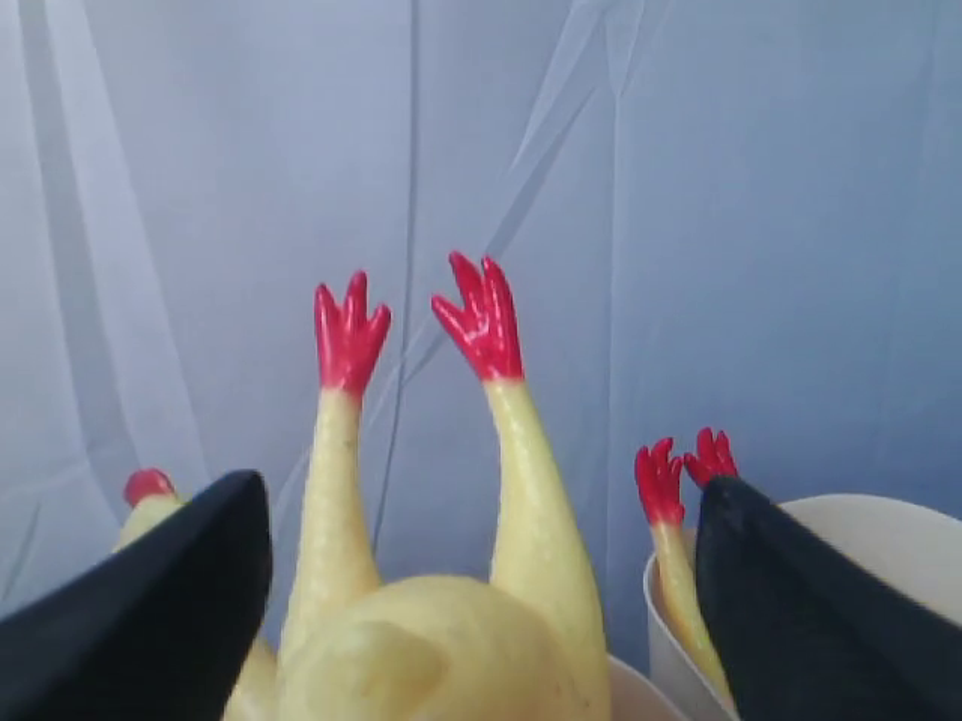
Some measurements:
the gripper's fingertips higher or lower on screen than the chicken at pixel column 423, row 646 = higher
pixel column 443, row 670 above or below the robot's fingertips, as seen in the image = below
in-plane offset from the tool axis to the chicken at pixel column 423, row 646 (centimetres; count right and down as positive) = -1.3, +4.7
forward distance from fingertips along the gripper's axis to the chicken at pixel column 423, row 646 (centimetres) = 2.3
